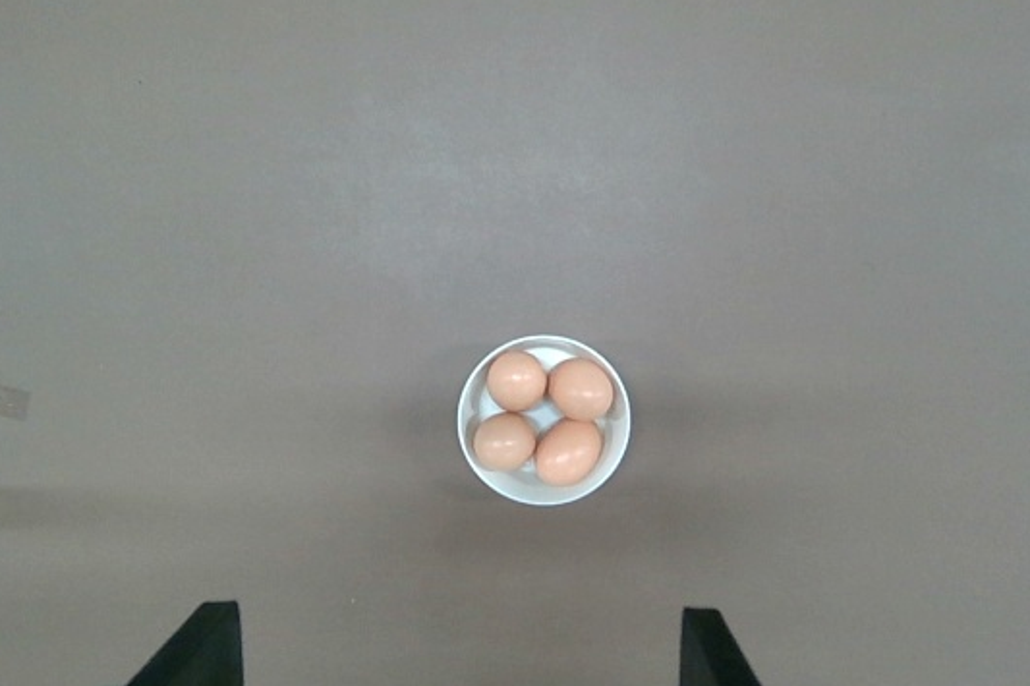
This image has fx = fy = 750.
With a single light equally far from each, which of the bowl at (553,348) or the egg at (571,449) would shade a bigger patch of the surface behind it?
Answer:
the bowl
If only a small patch of counter is free, is the bowl at (553,348) the worse one to put there rather than the egg at (571,449)?
Answer:
yes
